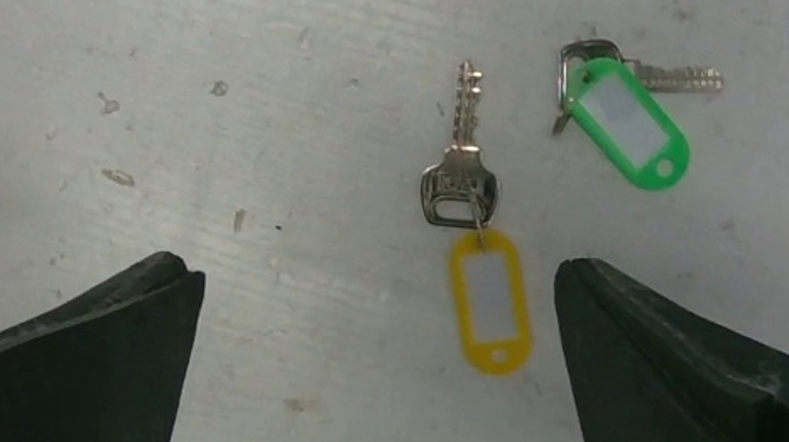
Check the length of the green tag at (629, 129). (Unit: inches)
Around 1.9 inches long.

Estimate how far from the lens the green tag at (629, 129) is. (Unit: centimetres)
Approximately 23.0 centimetres.

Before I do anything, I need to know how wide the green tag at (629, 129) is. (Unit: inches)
About 0.9 inches, judging by the image.

